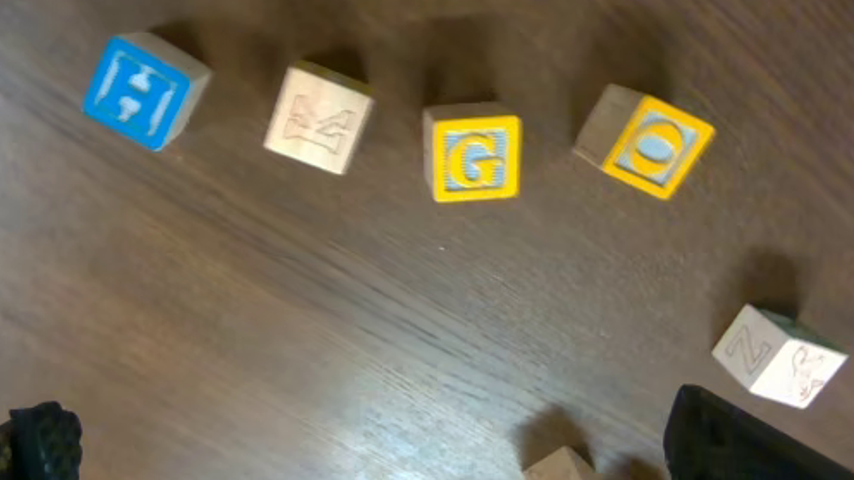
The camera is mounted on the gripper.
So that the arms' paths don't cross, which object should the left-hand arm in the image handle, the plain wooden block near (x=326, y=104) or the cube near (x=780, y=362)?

the plain wooden block

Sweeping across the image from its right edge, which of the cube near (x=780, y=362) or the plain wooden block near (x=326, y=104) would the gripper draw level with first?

the cube

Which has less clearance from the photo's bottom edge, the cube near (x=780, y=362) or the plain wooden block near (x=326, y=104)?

the cube

